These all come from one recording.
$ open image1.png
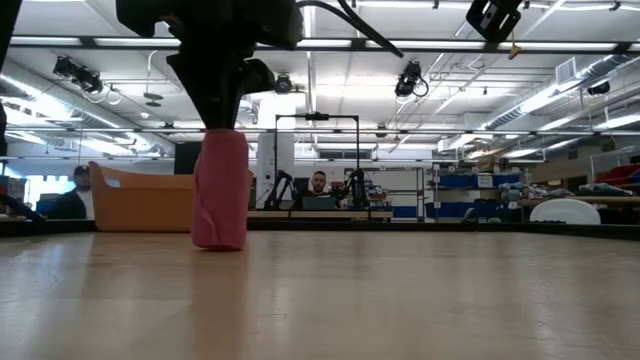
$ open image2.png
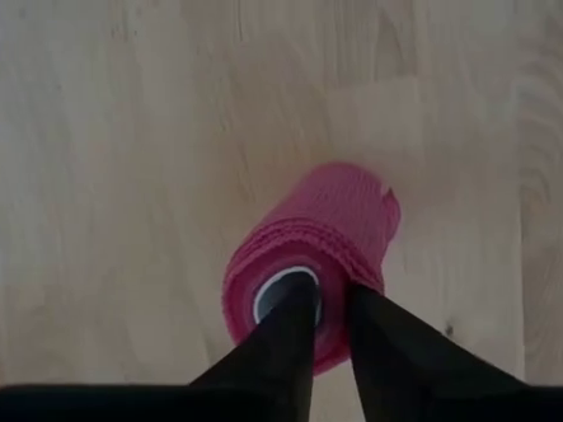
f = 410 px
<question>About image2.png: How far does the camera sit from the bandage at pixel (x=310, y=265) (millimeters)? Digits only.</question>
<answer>104</answer>
